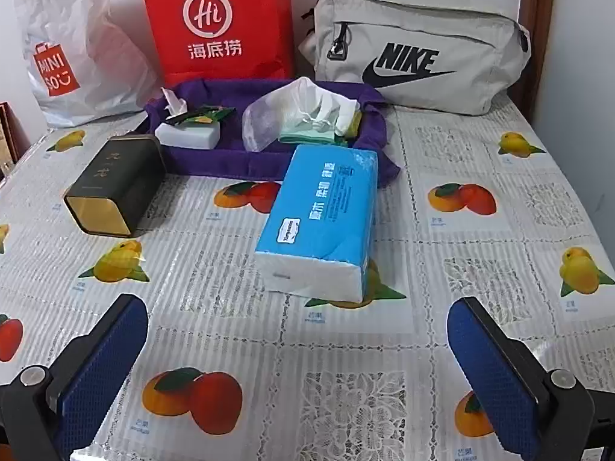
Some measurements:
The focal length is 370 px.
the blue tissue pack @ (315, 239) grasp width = 3 inches
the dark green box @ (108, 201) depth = 14 inches
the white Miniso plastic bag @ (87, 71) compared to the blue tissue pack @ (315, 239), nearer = The blue tissue pack
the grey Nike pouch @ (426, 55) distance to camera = 20 inches
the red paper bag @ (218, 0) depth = 20 inches
